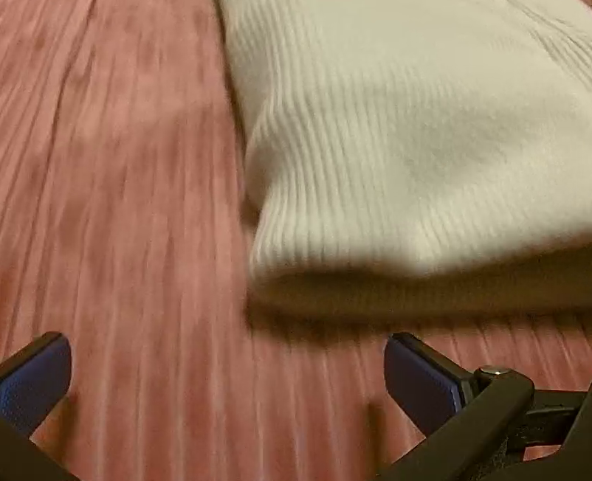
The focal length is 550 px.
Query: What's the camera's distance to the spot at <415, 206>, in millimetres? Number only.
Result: 188
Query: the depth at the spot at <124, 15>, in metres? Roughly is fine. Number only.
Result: 0.29
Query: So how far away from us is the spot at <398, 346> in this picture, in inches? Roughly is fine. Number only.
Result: 5
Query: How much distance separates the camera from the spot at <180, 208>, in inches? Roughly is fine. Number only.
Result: 8
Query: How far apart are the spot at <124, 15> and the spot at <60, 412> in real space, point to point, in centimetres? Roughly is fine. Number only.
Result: 23
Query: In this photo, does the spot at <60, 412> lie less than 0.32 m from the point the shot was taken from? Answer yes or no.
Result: yes
